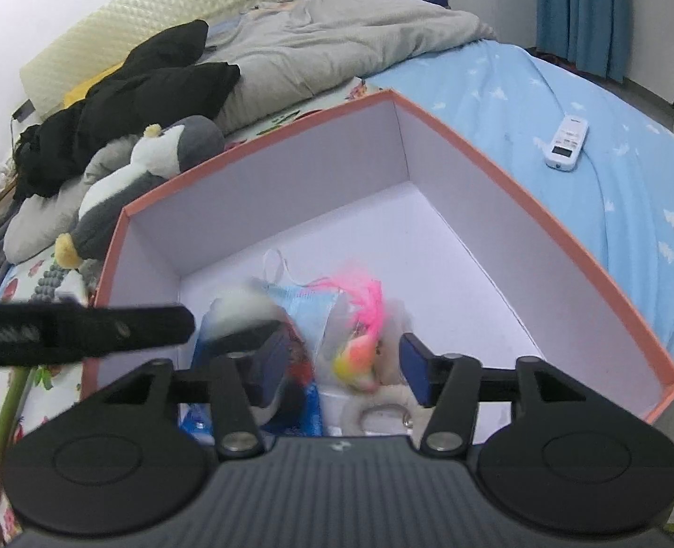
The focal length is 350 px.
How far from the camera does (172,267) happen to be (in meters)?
0.38

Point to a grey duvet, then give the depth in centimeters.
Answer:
(338, 41), 63.3 centimeters

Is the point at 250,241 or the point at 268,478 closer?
the point at 268,478

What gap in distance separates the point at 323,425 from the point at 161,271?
24.4 cm

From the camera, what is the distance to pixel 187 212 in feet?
1.10

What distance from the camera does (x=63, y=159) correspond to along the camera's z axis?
57.2 centimetres

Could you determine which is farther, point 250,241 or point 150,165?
point 150,165

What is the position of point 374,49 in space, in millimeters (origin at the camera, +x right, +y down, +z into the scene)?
(75, -453, 602)

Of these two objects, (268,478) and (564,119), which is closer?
(268,478)

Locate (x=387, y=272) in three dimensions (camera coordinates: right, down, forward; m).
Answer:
(0.046, -0.002, 0.318)

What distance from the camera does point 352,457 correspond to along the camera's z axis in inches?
2.31

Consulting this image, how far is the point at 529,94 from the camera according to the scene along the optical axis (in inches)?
17.89

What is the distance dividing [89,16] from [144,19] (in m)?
0.34

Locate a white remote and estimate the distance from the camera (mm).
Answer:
(566, 143), 348 mm

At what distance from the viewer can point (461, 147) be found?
0.23m

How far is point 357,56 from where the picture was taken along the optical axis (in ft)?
1.96

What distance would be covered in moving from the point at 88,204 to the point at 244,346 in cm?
37.4

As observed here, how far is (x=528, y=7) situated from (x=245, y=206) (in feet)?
7.23

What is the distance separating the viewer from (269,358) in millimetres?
116
